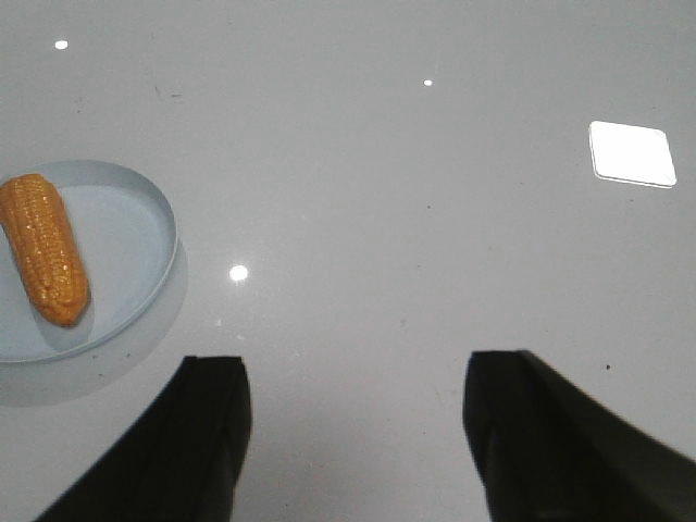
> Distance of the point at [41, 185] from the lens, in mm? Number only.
419
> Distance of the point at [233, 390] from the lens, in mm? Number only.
98
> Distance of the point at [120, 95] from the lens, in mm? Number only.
540
